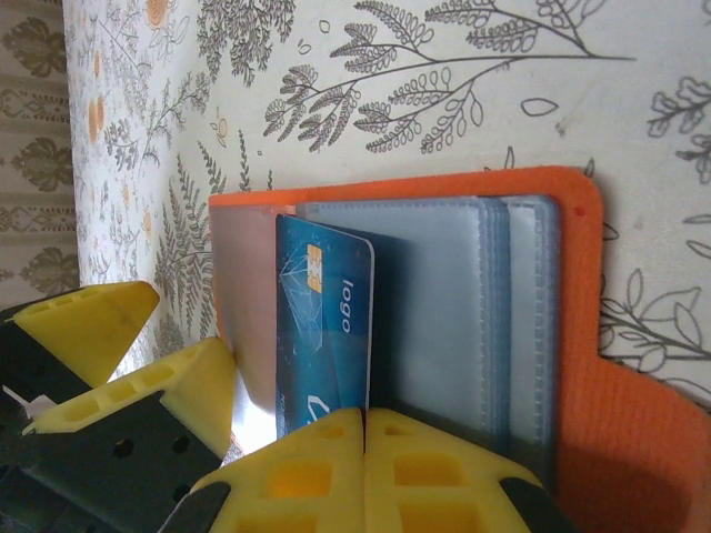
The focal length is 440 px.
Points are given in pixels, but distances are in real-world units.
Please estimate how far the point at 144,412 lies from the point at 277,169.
8.6 cm.
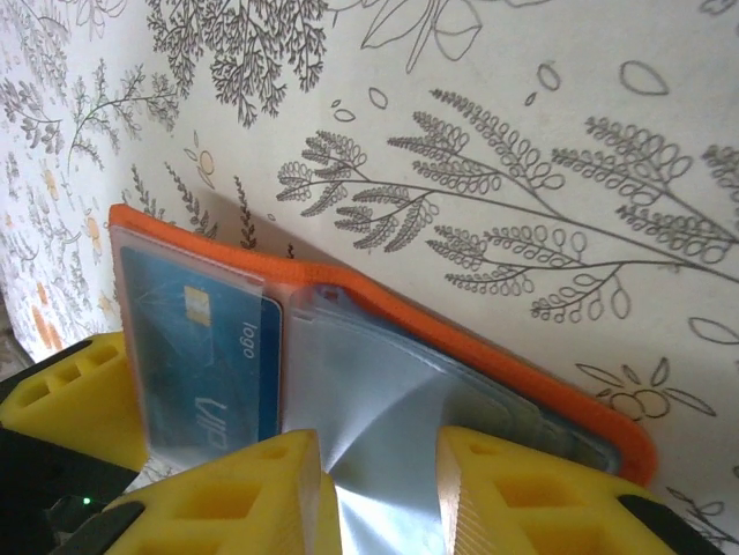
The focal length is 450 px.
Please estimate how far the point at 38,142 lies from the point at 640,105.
29.9 cm.
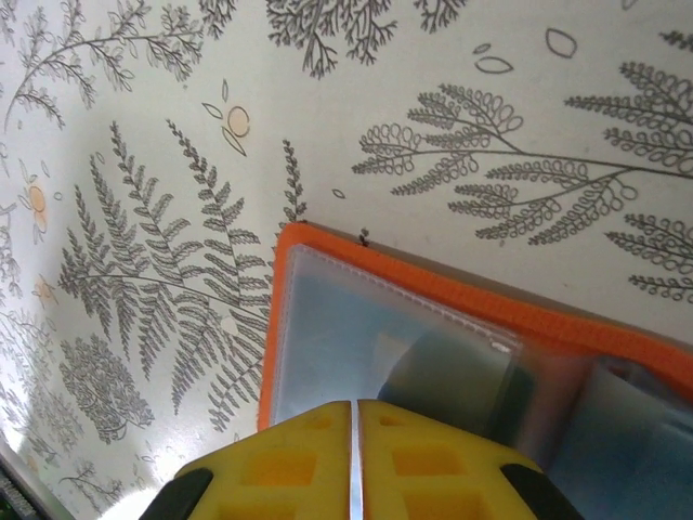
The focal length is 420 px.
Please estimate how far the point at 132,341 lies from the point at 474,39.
15.3 cm.
